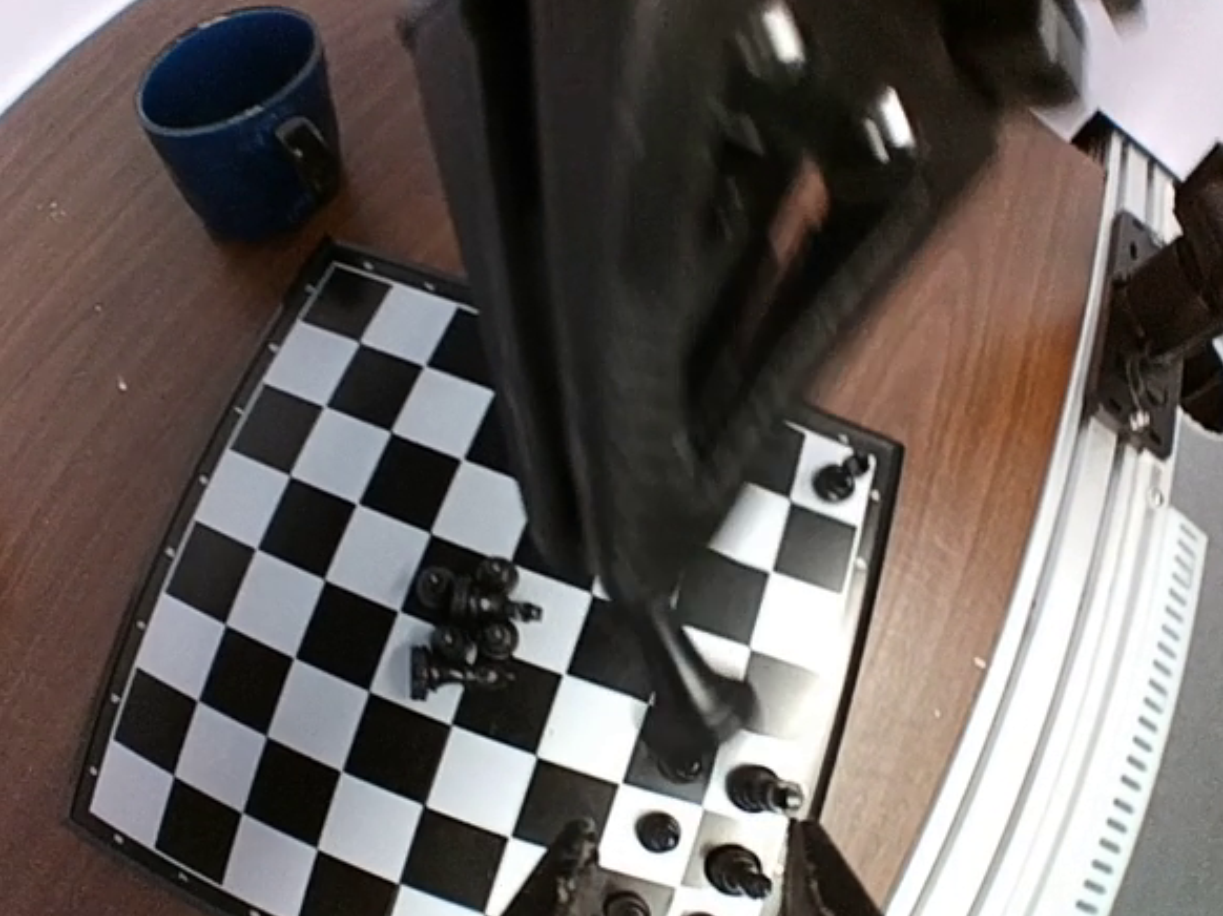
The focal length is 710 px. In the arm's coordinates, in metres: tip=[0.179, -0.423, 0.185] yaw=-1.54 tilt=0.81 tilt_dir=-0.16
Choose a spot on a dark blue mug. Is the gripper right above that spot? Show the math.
Dark blue mug: pixel (251, 118)
Going straight down, the gripper lands at: (607, 788)
Error right in the picture ≈ -0.165 m
Error up in the picture ≈ 0.229 m
Picture right, in the arm's axes = (cos(yaw), sin(yaw)) = (cos(-1.54), sin(-1.54)) = (0.031, -1.000)
Picture up, in the arm's axes = (-sin(yaw), cos(yaw)) = (1.000, 0.031)
Move = error right × picture right + error up × picture up = -0.165 × (0.031, -1.000) + 0.229 × (1.000, 0.031) = (0.224, 0.172) m
New position = tip + move = (0.179, -0.423) + (0.224, 0.172) = (0.403, -0.251) m
Distance to move = √(0.224² + 0.172²) = 0.282 m
Lined up (within 0.02 m)? 0.282 ≥ 0.02, so no
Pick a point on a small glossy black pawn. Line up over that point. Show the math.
Small glossy black pawn: pixel (833, 484)
Going straight down, the gripper lands at: (607, 788)
Error right in the picture ≈ 0.088 m
Error up in the picture ≈ 0.120 m
Picture right, in the arm's axes = (cos(yaw), sin(yaw)) = (cos(-1.54), sin(-1.54)) = (0.031, -1.000)
Picture up, in the arm's axes = (-sin(yaw), cos(yaw)) = (1.000, 0.031)
Move = error right × picture right + error up × picture up = 0.088 × (0.031, -1.000) + 0.120 × (1.000, 0.031) = (0.123, -0.084) m
New position = tip + move = (0.179, -0.423) + (0.123, -0.084) = (0.302, -0.507) m
Distance to move = √(0.123² + (-0.084)²) = 0.149 m
Lined up before the move (within 0.02 m)? 0.149 ≥ 0.02, so no
